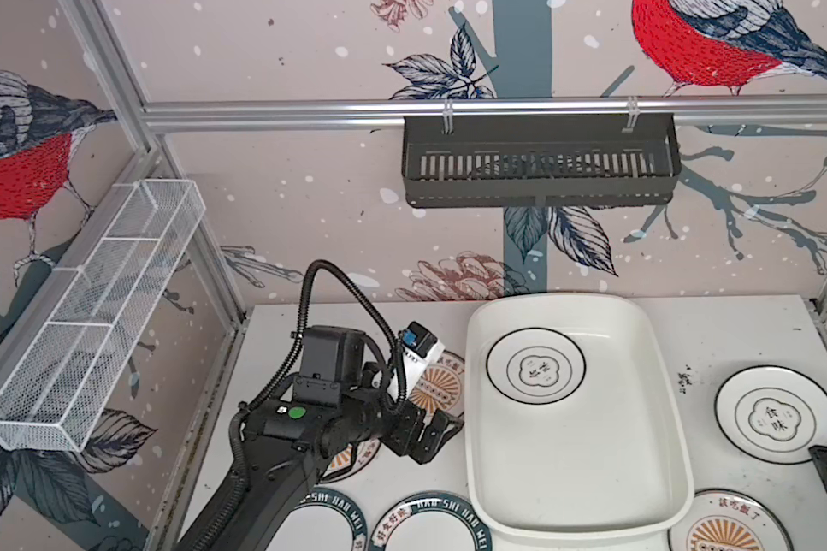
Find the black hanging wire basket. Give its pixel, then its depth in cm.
(446, 162), 95.6 cm
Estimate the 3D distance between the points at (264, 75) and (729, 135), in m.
0.730
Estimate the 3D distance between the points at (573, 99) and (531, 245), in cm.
29.3
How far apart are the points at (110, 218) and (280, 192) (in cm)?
28.8
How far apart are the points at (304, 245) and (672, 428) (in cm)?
74.1
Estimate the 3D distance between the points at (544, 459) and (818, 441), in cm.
41.4
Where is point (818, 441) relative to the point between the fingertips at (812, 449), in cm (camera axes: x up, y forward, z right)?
1.2, 0.7, 1.3
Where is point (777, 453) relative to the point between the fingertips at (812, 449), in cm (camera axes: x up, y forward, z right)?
-0.6, 0.4, -4.9
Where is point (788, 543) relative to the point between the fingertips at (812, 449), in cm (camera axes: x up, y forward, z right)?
-13.4, -2.1, -4.5
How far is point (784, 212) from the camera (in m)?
1.112
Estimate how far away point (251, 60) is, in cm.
90.9
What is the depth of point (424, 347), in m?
0.711
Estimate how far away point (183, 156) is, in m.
1.017
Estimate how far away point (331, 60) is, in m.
0.909
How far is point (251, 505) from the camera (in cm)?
50.1
